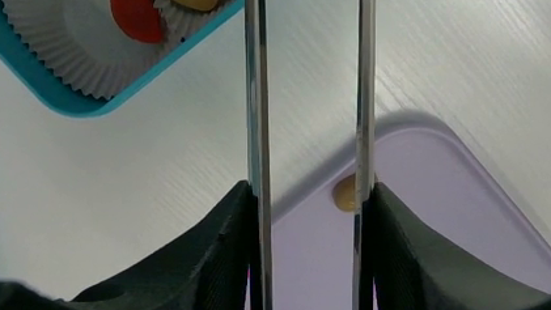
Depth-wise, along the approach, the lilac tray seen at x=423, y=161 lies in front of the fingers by 3.5 inches.
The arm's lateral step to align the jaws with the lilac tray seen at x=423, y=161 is 2.4 inches right.
